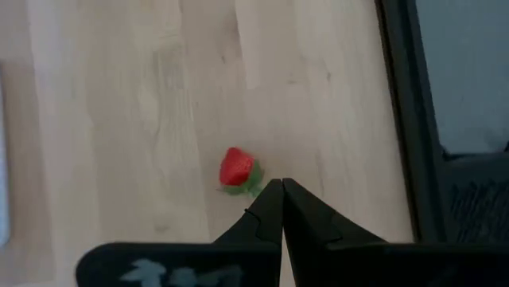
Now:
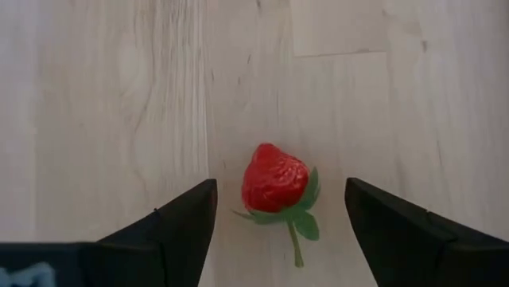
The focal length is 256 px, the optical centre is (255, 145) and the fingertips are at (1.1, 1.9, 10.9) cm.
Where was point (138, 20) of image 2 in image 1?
[147, 74]
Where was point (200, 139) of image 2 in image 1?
[192, 145]
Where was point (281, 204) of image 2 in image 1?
[241, 181]
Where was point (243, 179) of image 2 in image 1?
[219, 168]
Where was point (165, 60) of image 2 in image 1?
[167, 99]
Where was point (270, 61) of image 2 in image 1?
[233, 93]
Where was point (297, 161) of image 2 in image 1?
[248, 155]
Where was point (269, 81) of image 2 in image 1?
[233, 106]
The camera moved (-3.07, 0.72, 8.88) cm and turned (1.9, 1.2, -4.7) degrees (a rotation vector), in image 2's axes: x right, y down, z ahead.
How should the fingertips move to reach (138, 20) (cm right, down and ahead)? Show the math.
Same point in image 1: (147, 74)
Lens distortion: small
Corrected for the turn = (147, 74) rotated by (-1.9, -1.2, 4.7) degrees = (148, 74)
Parallax in y = 74 - 20 = 54 px
Pixels from centre = 74 - 145 = -71 px
Depth = (focal length * move down - pixels from centre * move ahead) / parallax = (256 * 0.72 - (-71) * 8.88) / 54 = (184.32 - (-630.48)) / 54 = 814.8 / 54 = 15.1 cm
Right of the camera ≈ -7.0 cm
Down from the camera ≈ -7.5 cm
Offset = (right, down, depth) - fingertips = (-7.0, -7.5, 15.1) - (1.1, 1.9, 10.9) = (-8.1, -9.4, 4.2) cm
Between the fingers? no
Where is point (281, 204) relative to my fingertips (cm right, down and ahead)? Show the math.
Same point in image 1: (241, 181)
Lens distortion: small
Corrected for the turn = (241, 181) rotated by (-1.9, -1.2, 4.7) degrees = (232, 188)
Parallax in x = 232 - 281 = -49 px
Pixels from centre = 232 - 255 = -23 px
Depth = (focal length * move right - pixels from centre * move ahead) / parallax = (256 * (-3.07) - (-23) * 8.88) / (-49) = (-785.92 - (-204.24)) / (-49) = -581.68 / (-49) = 11.9 cm
Right of the camera = (x - centre x) * depth / focal length = (281 - 255) * 11.9 / 256 = 1.2 cm
Down from the camera = (y - centre y) * depth / focal length = (204 - 145) * 11.9 / 256 = 2.7 cm
Offset = (right, down, depth) - fingertips = (1.2, 2.7, 11.9) - (1.1, 1.9, 10.9) = (0.1, 0.8, 1.0) cm
Between the fingers? maybe
